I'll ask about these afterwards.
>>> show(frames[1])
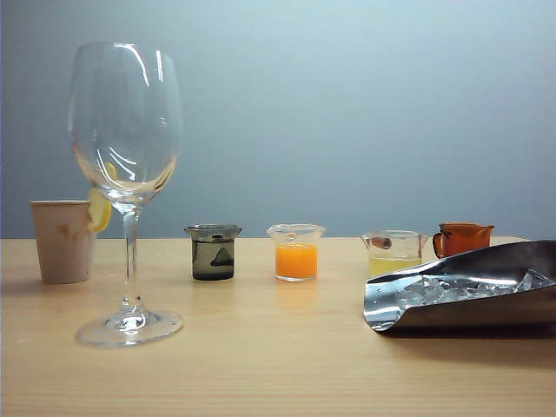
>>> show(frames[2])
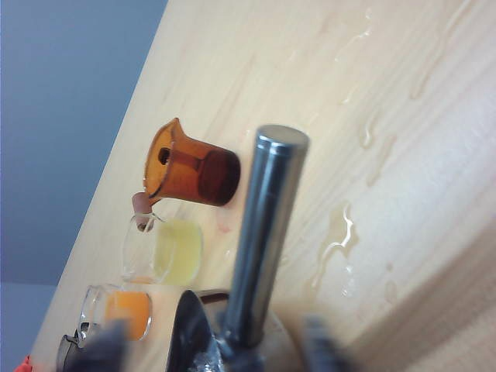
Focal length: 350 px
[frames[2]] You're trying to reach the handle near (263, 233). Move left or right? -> right
